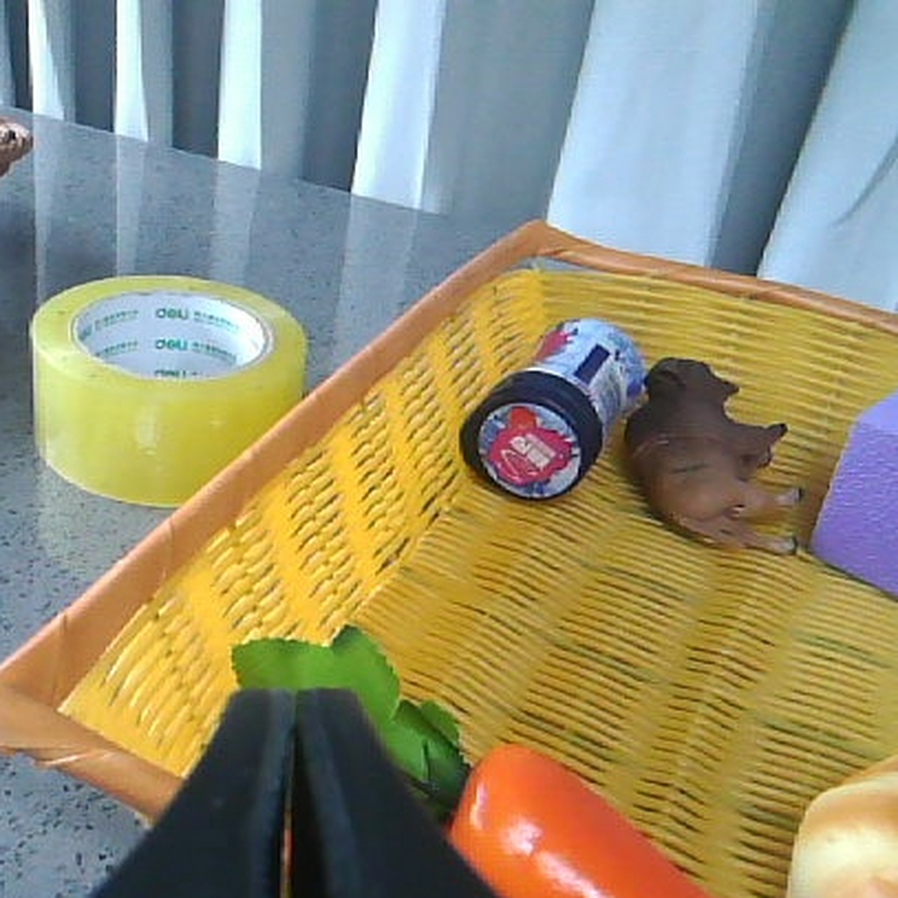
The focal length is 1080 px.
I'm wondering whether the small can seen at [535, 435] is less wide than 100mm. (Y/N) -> Y.
